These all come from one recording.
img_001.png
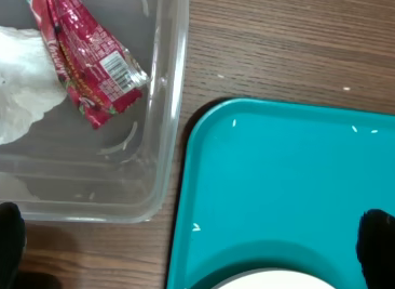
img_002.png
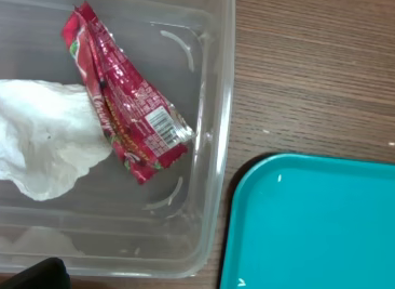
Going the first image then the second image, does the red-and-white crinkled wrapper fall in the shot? yes
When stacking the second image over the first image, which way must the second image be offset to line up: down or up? up
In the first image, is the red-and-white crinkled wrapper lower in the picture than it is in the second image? no
